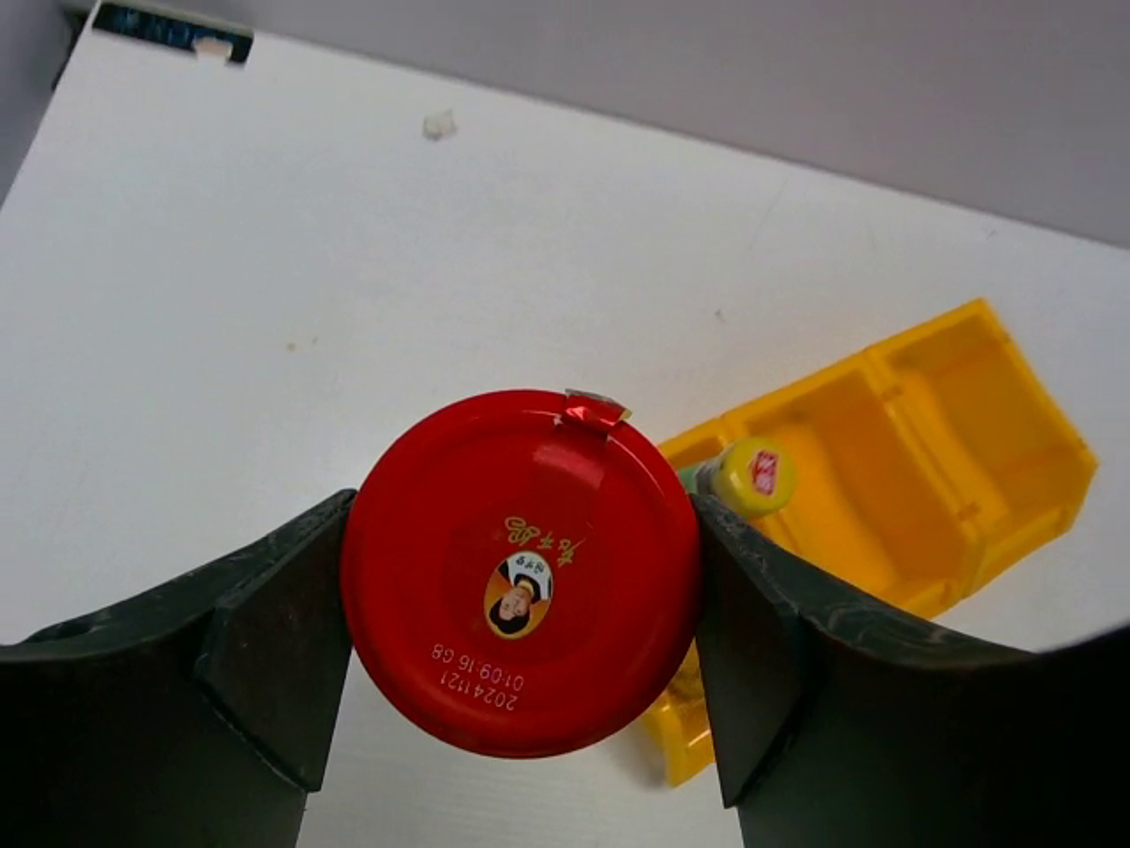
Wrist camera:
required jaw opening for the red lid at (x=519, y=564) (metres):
0.063
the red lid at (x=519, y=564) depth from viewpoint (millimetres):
121
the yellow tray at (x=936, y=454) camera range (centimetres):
44.4
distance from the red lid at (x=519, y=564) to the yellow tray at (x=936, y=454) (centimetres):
41.1
